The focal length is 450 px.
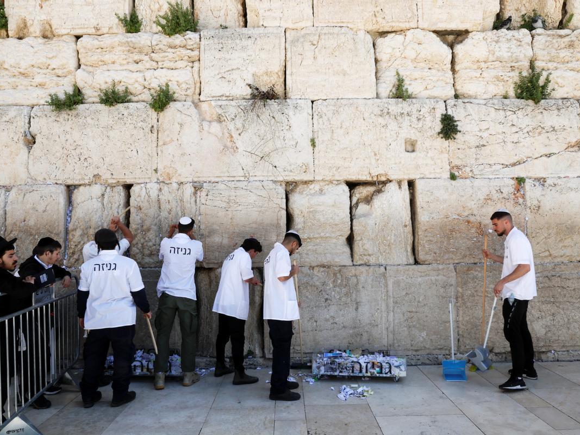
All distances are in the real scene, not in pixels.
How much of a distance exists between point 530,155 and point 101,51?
579 centimetres

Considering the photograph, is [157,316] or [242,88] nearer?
[157,316]

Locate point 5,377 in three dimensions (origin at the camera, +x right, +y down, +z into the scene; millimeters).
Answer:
(-2374, 1334, 3695)

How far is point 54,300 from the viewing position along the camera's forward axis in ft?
14.5

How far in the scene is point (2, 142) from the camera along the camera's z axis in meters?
5.76

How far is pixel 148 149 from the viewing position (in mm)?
5738

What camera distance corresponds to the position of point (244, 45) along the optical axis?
5.83 meters

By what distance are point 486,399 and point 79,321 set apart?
14.3ft

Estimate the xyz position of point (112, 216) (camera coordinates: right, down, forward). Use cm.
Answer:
(-229, -2, 571)

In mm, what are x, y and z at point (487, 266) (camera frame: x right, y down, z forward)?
(2503, 624, 5665)

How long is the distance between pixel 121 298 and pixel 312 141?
2975 millimetres

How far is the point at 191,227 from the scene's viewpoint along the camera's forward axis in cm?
504

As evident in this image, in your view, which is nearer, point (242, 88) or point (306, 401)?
point (306, 401)

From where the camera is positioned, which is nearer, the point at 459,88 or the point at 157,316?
the point at 157,316

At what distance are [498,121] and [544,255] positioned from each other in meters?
1.83

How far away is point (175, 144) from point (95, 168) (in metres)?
1.07

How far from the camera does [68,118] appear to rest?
5.78 m

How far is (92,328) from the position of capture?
4.22 metres

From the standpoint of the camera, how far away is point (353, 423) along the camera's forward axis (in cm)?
381

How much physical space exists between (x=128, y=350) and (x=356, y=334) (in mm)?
2691

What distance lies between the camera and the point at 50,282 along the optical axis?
4.28m
